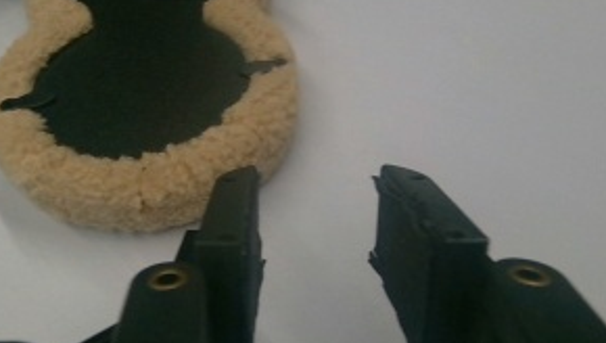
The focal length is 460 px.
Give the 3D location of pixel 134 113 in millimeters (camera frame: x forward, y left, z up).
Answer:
(174, 66, 22)

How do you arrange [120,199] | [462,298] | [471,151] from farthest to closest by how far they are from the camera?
[471,151] → [120,199] → [462,298]

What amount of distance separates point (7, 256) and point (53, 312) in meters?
0.032

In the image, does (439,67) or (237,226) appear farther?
(439,67)

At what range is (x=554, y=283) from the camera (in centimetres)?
7.0

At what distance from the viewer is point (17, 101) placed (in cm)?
17.5

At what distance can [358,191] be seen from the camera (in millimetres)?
192

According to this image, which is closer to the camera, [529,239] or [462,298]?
[462,298]

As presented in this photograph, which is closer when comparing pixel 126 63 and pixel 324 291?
pixel 324 291

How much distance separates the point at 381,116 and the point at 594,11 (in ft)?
0.551

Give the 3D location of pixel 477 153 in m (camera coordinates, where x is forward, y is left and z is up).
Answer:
(0.209, -0.078, 0.008)

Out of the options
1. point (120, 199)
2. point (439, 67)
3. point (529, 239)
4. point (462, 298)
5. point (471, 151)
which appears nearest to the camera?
point (462, 298)

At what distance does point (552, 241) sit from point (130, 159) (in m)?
0.164

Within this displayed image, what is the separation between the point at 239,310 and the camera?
0.073m

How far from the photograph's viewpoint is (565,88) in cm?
23.9

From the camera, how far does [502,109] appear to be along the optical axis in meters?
0.226

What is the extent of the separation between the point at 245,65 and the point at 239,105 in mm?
24

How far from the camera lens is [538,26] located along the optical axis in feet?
0.890

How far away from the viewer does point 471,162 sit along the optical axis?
0.673 ft

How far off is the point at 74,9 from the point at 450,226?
0.210 m

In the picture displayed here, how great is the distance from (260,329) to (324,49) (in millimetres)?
155

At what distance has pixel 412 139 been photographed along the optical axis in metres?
0.212

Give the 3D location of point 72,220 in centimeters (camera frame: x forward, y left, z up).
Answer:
(16.5, 8.7, -1.8)
